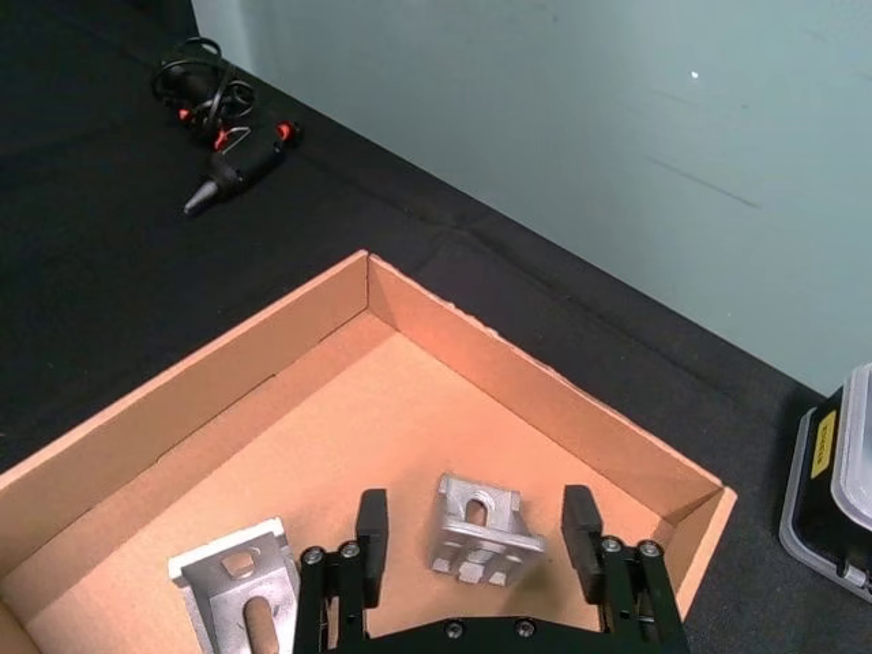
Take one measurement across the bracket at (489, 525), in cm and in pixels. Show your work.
Real size ~ 3.8 cm
Edges: (484, 582), (494, 487)
Apparent size = sqrt((494 - 484)**2 + (582 - 487)**2) = 96 px
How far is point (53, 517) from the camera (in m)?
0.20
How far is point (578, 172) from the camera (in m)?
0.63
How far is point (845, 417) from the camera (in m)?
0.23
